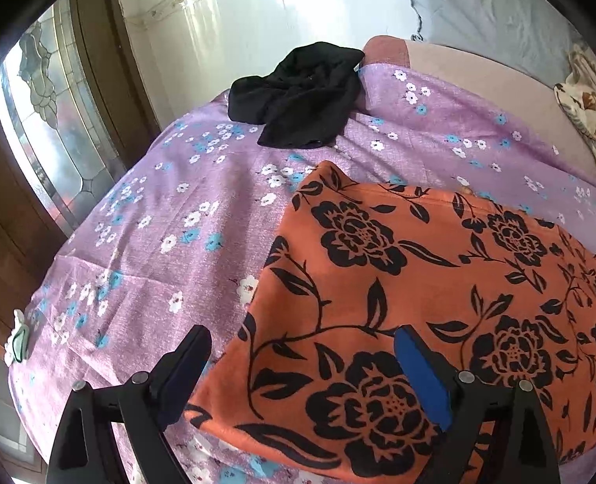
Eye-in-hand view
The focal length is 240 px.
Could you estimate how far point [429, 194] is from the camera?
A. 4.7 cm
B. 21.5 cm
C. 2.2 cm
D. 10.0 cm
B
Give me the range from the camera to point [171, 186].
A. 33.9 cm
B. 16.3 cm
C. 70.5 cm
A
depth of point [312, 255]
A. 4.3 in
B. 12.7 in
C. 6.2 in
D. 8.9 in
C
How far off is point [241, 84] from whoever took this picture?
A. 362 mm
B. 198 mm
A
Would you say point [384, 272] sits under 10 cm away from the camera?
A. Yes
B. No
B
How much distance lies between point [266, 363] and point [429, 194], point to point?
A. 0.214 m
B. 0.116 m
A
